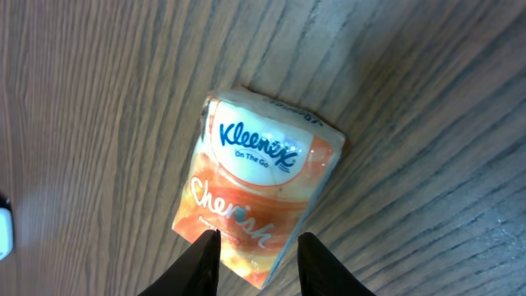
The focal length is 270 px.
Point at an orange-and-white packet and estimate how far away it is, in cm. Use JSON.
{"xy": [267, 151], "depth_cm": 9.3}
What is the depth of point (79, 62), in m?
0.153
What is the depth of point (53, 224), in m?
0.237
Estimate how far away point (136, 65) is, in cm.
13.7
